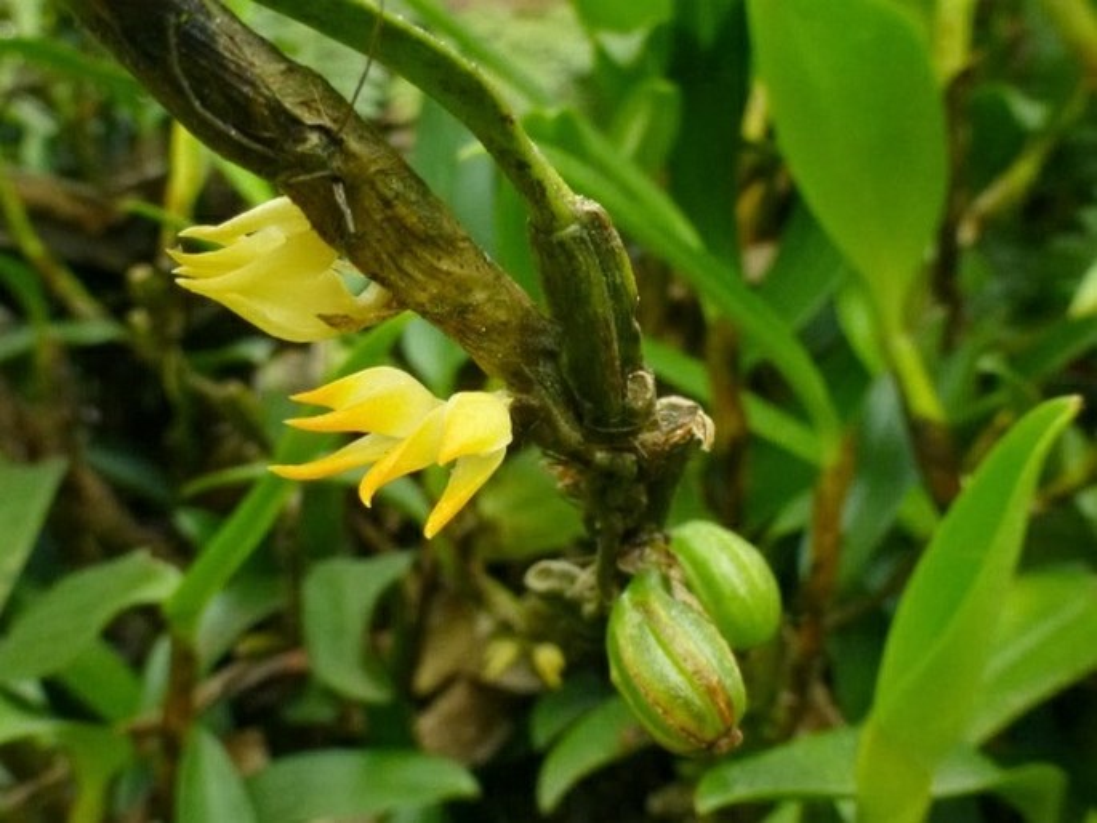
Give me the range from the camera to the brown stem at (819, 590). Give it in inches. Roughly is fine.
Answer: 9 in, roughly.
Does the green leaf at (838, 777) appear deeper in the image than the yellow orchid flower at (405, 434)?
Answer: Yes
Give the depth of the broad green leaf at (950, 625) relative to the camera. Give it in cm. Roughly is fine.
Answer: I'd say 17 cm.
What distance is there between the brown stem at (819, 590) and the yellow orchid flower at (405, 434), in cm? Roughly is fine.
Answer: 10 cm
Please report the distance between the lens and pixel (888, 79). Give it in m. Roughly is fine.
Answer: About 0.23 m from the camera.
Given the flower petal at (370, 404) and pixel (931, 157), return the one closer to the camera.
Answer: The flower petal at (370, 404).
